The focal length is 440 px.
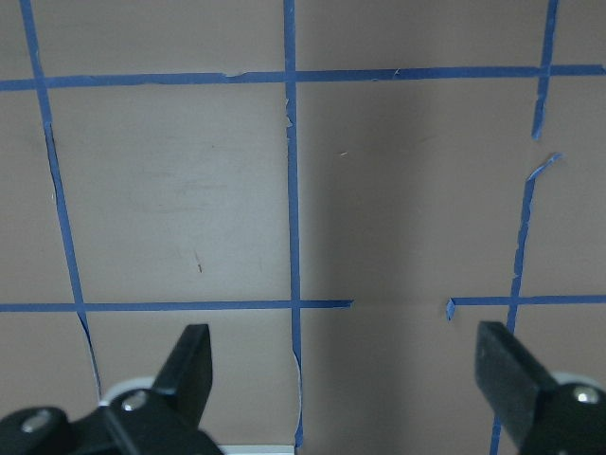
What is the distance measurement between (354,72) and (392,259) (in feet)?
0.633

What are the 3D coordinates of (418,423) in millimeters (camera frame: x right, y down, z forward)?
(130, 238, 536)

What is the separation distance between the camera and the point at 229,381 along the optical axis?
519 millimetres

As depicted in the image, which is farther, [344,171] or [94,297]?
[94,297]

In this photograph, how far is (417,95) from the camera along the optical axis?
16.52 inches

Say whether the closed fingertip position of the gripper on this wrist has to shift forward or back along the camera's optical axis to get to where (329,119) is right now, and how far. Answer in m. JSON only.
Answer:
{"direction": "forward", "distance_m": 0.268}

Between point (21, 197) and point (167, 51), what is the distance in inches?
8.39

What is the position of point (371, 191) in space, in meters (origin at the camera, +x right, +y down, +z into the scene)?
(0.061, -0.036, 0.448)

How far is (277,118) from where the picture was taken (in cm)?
42.6

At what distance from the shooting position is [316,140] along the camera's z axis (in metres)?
0.433

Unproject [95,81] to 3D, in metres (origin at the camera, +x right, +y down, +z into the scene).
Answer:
(-0.203, -0.136, 0.415)

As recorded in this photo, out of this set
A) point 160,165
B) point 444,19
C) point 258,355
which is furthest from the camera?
point 258,355

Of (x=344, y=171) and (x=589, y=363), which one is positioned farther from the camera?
(x=589, y=363)

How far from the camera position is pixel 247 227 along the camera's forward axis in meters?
0.460

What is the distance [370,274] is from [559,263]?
0.201 metres

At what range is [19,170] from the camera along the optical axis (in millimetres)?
441

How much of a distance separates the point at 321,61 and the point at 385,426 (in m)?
0.423

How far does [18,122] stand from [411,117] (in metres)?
0.379

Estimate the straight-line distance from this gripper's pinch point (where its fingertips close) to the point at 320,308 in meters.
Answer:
0.333

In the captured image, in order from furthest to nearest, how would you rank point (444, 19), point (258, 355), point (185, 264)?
point (258, 355) > point (185, 264) > point (444, 19)

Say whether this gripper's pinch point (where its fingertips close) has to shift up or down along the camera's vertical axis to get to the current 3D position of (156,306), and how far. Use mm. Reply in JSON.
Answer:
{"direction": "down", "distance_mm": 50}

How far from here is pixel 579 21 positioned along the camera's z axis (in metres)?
0.400

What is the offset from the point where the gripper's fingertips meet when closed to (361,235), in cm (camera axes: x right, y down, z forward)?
(4.1, -2.9, 30.4)

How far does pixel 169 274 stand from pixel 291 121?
20.8cm

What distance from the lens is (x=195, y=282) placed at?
479 millimetres

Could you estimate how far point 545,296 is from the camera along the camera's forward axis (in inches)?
19.05

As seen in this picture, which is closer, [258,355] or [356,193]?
[356,193]
